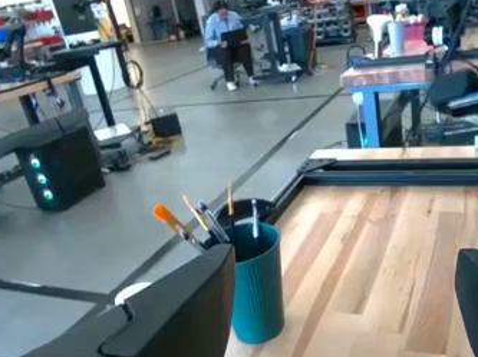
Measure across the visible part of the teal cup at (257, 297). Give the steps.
Actual size ~ 10.8 cm
Opposite edges: (257, 238), (257, 343)
Apparent size = 343 - 238 = 105 px
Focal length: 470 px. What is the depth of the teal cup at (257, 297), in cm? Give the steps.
Depth = focal length * actual size / apparent size = 470 * 10.8 / 105 = 48.3 cm
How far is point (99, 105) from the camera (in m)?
4.128
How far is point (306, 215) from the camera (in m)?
0.741
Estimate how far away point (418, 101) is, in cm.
269.8
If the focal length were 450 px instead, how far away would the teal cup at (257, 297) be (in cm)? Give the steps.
Depth = focal length * actual size / apparent size = 450 * 10.8 / 105 = 46.3 cm
